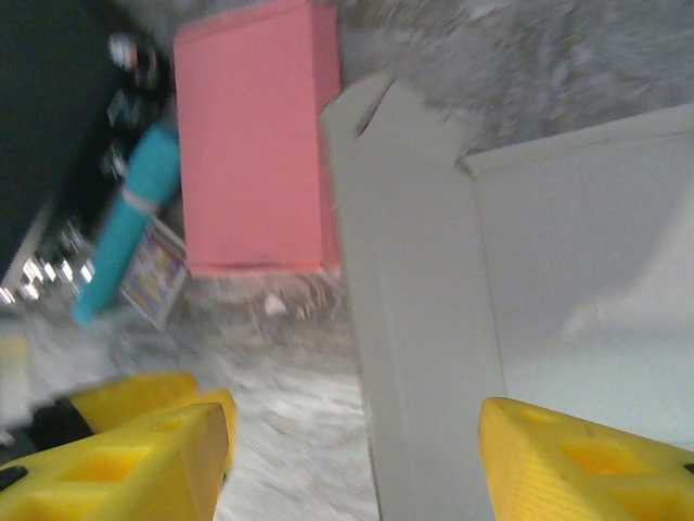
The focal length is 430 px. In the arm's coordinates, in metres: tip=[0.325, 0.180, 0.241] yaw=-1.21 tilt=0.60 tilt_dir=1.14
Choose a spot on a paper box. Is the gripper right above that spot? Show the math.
Paper box: at (434, 326)
Where the gripper would land: (489, 301)
Offset right in the picture: about -0.011 m
Offset up in the picture: about 0.001 m
Picture right, in the arm's axes = (cos(yaw), sin(yaw)) = (cos(-1.21), sin(-1.21)) = (0.353, -0.936)
Picture up, in the arm's axes = (-sin(yaw), cos(yaw)) = (0.936, 0.353)
Move = offset right * picture right + offset up * picture up = -0.011 * (0.353, -0.936) + 0.001 * (0.936, 0.353) = (-0.003, 0.011) m
New position = tip + move = (0.325, 0.180) + (-0.003, 0.011) = (0.322, 0.191) m
Length of the move = sqrt((-0.003)^2 + 0.011^2) = 0.011 m
Lined up (within 0.02 m)? 0.011 < 0.02, so yes
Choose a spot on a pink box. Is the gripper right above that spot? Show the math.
Pink box: at (255, 141)
Where the gripper would land: (489, 301)
Offset right in the picture: about -0.167 m
Offset up in the picture: about 0.123 m
Picture right, in the arm's axes = (cos(yaw), sin(yaw)) = (cos(-1.21), sin(-1.21)) = (0.353, -0.936)
Picture up, in the arm's axes = (-sin(yaw), cos(yaw)) = (0.936, 0.353)
Move = offset right * picture right + offset up * picture up = -0.167 * (0.353, -0.936) + 0.123 * (0.936, 0.353) = (0.056, 0.200) m
New position = tip + move = (0.325, 0.180) + (0.056, 0.200) = (0.381, 0.380) m
Length of the move = sqrt(0.056^2 + 0.200^2) = 0.208 m
Lined up (within 0.02 m)? 0.208 >= 0.02, so no
